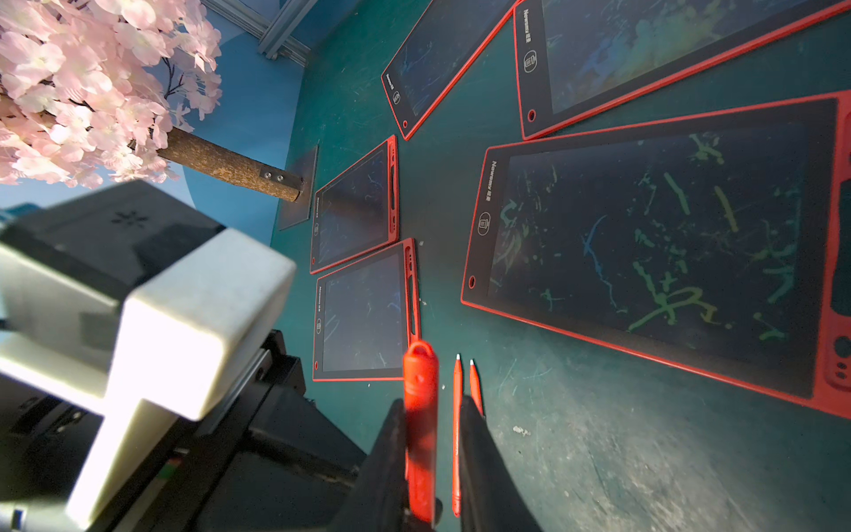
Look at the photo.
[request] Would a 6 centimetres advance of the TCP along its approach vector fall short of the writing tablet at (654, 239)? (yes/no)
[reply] Yes
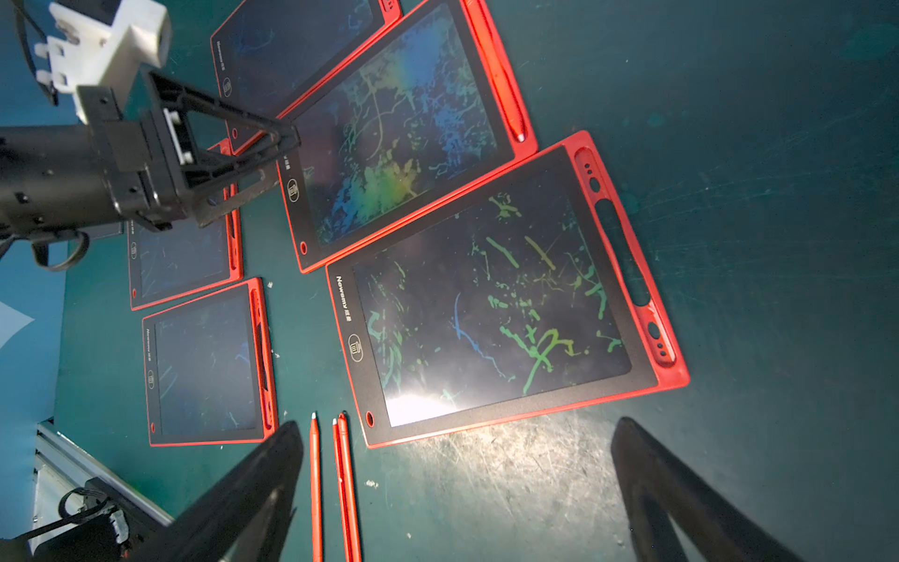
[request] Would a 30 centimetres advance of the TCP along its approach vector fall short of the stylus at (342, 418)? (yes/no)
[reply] No
